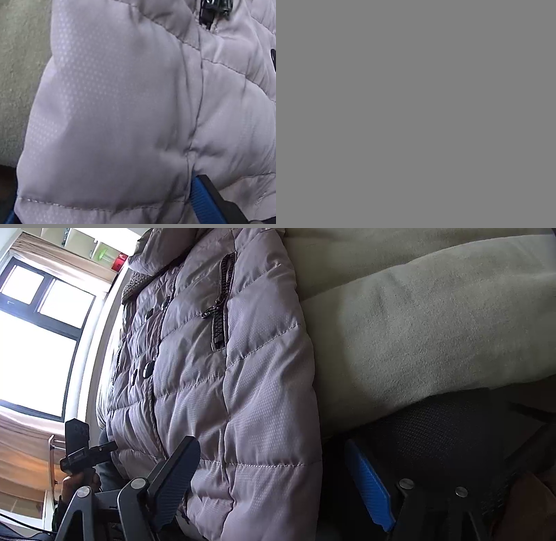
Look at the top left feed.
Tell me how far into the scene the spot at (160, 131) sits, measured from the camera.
8.5cm or so.
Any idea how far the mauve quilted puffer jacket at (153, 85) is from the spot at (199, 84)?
I'd say 2.9cm.
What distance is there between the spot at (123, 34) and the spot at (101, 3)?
Estimated: 1.2cm.
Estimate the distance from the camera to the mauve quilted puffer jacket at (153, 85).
It's roughly 8.1cm from the lens.
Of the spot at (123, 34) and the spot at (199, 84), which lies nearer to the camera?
The spot at (123, 34) is closer.
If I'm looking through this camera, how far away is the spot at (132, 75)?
About 7.4cm.
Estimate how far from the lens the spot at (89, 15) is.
It's roughly 6.6cm from the lens.
